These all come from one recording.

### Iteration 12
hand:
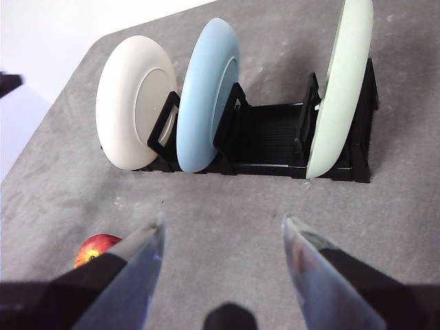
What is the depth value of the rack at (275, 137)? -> 0.450 metres
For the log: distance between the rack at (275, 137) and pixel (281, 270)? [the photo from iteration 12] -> 0.186 metres
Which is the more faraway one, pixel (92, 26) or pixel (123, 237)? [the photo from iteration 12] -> Pixel (92, 26)

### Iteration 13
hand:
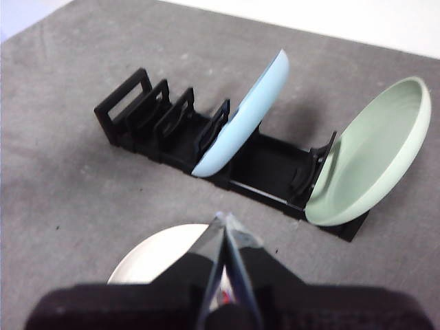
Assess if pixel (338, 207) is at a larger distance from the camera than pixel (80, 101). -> No
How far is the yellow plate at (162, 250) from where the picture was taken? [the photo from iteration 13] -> 0.388 metres
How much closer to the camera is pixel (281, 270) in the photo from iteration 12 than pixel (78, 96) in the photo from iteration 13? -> 0.248 metres

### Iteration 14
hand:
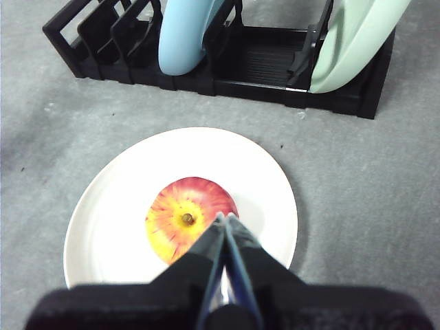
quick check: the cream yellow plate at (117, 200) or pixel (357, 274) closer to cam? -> Pixel (357, 274)
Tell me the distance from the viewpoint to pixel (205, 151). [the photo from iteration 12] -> 0.382 metres

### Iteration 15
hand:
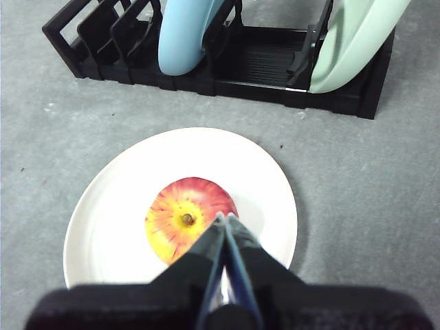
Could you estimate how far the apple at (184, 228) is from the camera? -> 0.219 metres
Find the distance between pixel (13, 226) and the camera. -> 0.322 metres
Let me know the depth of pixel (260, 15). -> 0.457 metres
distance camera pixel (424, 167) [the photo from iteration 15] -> 0.277 metres
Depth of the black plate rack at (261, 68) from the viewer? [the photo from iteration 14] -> 0.384 metres
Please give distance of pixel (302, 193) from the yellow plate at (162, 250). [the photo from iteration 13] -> 0.197 metres
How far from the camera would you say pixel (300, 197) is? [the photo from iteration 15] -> 0.284 metres
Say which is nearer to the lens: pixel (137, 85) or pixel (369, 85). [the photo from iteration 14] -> Pixel (369, 85)
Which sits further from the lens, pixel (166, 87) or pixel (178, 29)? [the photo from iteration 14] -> Pixel (166, 87)
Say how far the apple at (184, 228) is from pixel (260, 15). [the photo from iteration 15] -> 0.364 metres
